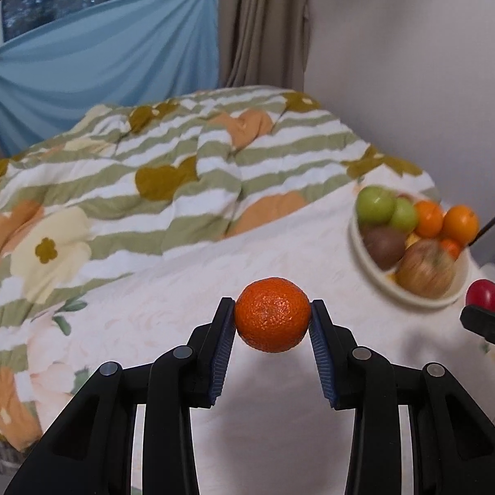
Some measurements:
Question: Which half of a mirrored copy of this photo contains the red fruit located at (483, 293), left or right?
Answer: left

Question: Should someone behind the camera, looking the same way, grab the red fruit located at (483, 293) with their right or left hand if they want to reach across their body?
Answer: left

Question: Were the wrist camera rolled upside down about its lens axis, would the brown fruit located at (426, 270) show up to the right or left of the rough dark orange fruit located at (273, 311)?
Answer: left

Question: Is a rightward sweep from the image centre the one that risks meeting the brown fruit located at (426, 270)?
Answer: yes

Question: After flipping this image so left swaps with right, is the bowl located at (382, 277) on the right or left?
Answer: left

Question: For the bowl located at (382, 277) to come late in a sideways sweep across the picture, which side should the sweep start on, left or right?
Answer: left

